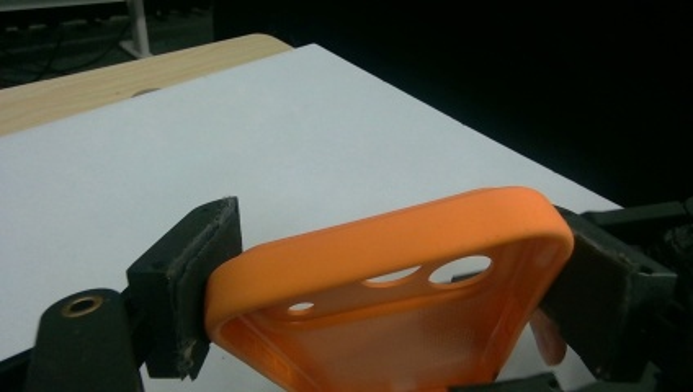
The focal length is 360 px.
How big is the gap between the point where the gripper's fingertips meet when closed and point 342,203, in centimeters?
19.2

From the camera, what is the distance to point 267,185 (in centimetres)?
29.7

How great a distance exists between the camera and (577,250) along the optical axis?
0.249 ft

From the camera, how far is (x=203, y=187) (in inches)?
10.96

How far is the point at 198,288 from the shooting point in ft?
0.241

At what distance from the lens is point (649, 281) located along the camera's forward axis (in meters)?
0.063

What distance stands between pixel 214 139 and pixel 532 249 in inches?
11.70

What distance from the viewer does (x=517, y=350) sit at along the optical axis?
24.9cm

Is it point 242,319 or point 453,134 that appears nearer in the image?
point 242,319

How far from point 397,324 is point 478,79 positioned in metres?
0.749

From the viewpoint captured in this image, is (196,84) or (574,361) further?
(196,84)

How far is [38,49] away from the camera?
1.443 metres

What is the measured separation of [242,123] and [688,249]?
1.073 ft

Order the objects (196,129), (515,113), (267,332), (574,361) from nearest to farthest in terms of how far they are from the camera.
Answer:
(267,332) → (574,361) → (196,129) → (515,113)

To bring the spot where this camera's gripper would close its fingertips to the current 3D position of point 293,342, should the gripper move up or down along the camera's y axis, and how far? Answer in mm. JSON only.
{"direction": "down", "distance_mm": 32}

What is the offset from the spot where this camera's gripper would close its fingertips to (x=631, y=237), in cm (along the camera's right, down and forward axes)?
(11.1, 1.0, 3.5)

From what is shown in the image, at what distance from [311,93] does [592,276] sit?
381 millimetres

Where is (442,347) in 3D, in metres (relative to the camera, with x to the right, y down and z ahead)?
(0.031, 0.048, 0.113)

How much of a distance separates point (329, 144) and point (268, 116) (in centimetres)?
6.9

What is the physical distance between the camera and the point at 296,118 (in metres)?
0.374

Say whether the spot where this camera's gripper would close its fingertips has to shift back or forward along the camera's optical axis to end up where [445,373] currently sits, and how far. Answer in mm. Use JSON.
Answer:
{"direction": "forward", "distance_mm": 26}

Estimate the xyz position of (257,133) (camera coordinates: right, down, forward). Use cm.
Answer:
(-8.6, -6.1, 34.1)

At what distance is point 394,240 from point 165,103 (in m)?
0.339

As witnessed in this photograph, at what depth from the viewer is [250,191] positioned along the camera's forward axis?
287 millimetres

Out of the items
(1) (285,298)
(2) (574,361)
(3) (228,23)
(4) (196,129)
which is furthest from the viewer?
(3) (228,23)

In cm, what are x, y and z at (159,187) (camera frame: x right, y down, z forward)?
(-14.2, -0.7, 26.7)

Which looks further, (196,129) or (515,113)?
(515,113)
